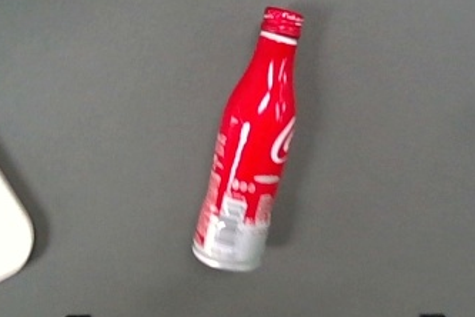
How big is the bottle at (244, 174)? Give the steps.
Actual size: about 18.9 cm
Opposite edges: (221, 269), (286, 10)
Apparent size = sqrt((286 - 221)^2 + (269 - 10)^2) = 267 px
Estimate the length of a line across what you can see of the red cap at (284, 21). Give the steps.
Actual size: about 2.7 cm
Opposite edges: (263, 17), (302, 26)
Apparent size = sqrt((302 - 263)^2 + (26 - 17)^2) = 40 px
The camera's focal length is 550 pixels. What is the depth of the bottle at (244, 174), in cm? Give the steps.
Depth = focal length * actual size / apparent size = 550 * 18.9 / 267 = 38.9 cm
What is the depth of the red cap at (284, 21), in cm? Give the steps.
Depth = focal length * actual size / apparent size = 550 * 2.7 / 40 = 37.1 cm
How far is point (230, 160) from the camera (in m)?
0.386
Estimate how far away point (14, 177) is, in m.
0.438
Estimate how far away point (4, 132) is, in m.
0.433
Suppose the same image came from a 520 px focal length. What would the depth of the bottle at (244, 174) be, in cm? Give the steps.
Depth = focal length * actual size / apparent size = 520 * 18.9 / 267 = 36.8 cm
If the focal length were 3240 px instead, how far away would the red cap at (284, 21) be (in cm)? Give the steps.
Depth = focal length * actual size / apparent size = 3240 * 2.7 / 40 = 218.7 cm
